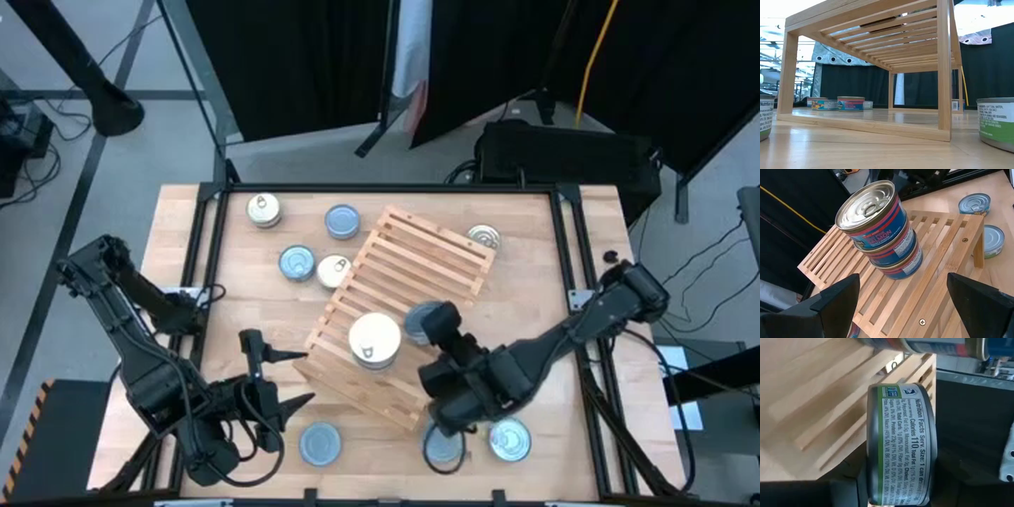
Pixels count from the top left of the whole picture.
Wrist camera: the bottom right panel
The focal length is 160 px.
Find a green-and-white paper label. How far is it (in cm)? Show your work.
Location: (901, 445)
Opposite edges: (878, 444), (930, 444)
Size in the image = 930 - 878 = 52 px
Actual size: about 2.5 cm
Distance from the camera = focal length * actual size / size in the image = 160 * 2.5 / 52 = 7.7 cm
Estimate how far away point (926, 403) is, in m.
0.085
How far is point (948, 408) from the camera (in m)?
1.351
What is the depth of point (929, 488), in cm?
7.7
